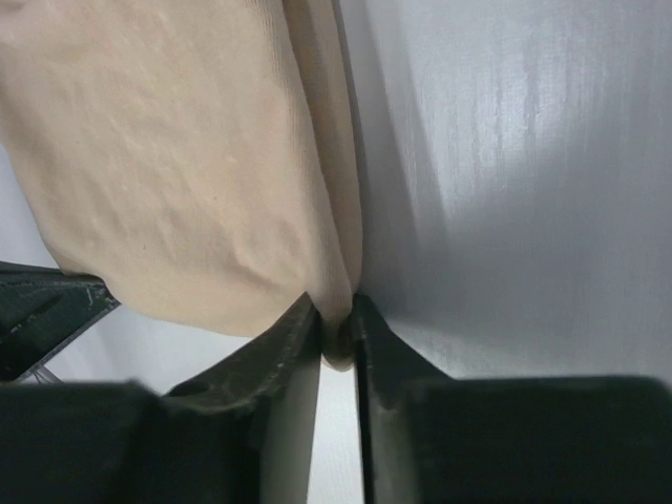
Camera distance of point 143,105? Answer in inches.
7 in
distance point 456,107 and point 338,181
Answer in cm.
4 cm
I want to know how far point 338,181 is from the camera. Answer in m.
0.13 m
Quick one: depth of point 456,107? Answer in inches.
4 in
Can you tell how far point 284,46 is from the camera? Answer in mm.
116 mm
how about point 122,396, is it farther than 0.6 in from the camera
yes
